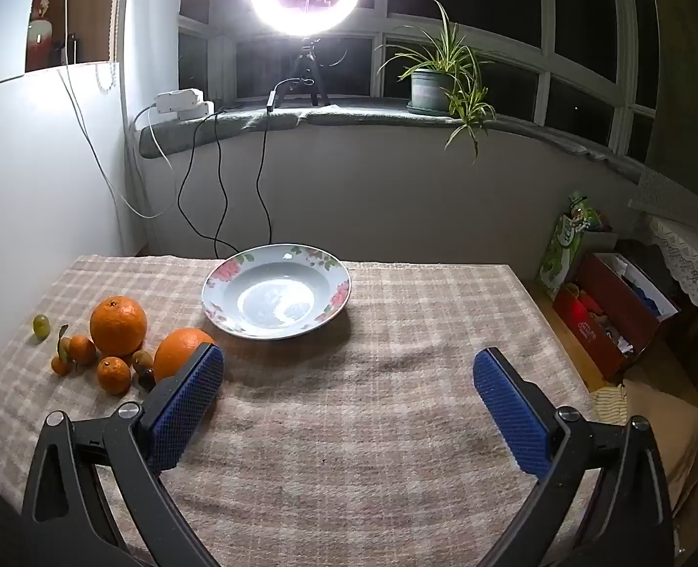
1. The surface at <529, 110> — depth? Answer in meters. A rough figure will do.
about 1.19 m
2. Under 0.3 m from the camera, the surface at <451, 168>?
no
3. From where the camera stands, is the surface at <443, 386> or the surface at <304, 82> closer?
the surface at <443, 386>
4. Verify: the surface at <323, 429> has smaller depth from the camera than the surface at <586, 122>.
yes
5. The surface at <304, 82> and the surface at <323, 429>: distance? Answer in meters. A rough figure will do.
about 0.74 m
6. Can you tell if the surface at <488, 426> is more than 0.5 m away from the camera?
no
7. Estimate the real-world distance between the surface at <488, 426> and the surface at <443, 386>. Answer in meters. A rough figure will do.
about 0.06 m
